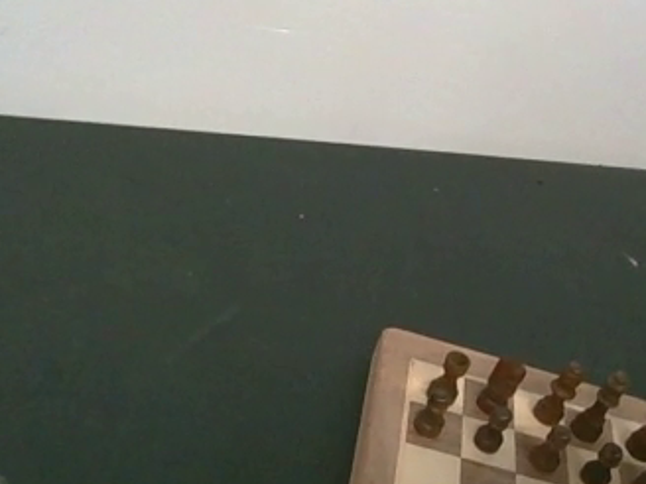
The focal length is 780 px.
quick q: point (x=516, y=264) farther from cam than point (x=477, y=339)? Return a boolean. True
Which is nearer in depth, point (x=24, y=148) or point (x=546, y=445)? Point (x=546, y=445).
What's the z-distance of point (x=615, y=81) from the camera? 73.1 centimeters.
